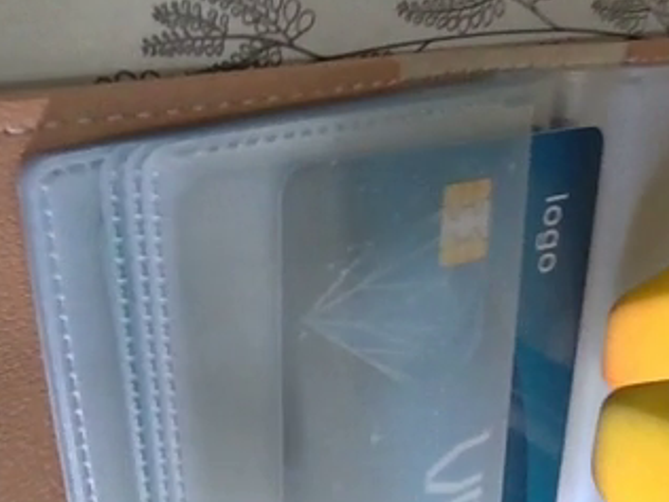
The z-distance from the camera to the spot at (327, 210) is 9.9 cm.
Between the spot at (159, 420) and the spot at (528, 234), the object deeper in the scene is the spot at (528, 234).
Measured from the camera, the spot at (638, 439) is 9.6 cm away.
